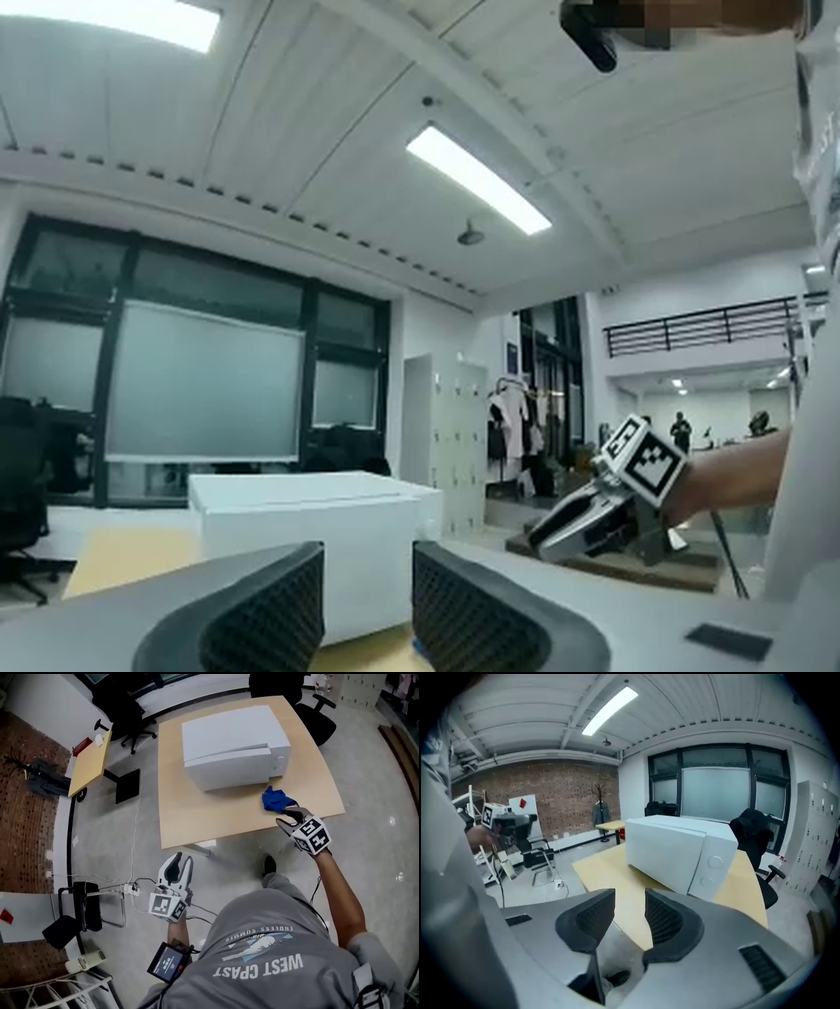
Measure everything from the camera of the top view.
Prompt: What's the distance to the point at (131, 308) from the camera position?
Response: 2.07 m

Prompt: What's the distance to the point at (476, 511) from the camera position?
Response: 3.14 m

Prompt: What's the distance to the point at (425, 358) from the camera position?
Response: 3.20 m

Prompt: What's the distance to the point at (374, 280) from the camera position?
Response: 3.42 m

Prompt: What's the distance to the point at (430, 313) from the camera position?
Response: 3.89 m

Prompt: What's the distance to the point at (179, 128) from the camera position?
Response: 1.63 m

